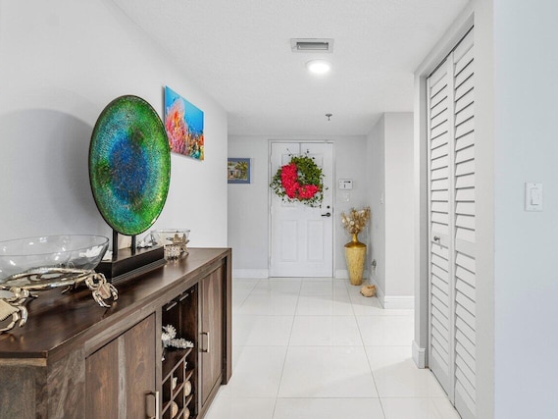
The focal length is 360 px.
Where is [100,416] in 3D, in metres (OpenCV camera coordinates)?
(-0.50, 0.59, 1.03)

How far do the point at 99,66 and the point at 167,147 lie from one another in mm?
491

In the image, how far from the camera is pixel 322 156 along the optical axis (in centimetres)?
554

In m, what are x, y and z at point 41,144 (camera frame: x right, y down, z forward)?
(-0.90, -0.25, 1.38)

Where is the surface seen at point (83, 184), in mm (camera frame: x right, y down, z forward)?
(-877, -111, 1631)

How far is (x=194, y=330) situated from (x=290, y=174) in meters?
3.83

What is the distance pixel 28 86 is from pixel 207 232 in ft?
7.02

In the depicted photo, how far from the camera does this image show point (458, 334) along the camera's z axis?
206 centimetres

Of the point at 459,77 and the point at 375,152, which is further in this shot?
the point at 375,152

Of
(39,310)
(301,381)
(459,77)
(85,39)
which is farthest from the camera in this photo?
(301,381)

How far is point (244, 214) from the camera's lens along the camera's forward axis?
18.4 feet

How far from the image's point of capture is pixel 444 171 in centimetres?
231

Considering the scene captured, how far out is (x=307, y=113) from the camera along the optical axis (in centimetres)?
410

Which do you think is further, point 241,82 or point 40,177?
point 241,82

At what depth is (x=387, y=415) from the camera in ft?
6.68

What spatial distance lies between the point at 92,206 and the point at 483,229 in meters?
1.82

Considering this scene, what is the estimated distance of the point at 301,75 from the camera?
285 centimetres

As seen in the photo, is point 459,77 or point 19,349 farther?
point 459,77

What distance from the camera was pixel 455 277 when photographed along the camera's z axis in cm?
210

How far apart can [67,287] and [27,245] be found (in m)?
0.18

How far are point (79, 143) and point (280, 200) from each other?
408 centimetres

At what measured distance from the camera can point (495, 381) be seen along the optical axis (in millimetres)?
1545

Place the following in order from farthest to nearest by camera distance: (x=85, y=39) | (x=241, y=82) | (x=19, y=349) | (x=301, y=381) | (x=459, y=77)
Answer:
(x=241, y=82) > (x=301, y=381) > (x=459, y=77) > (x=85, y=39) > (x=19, y=349)
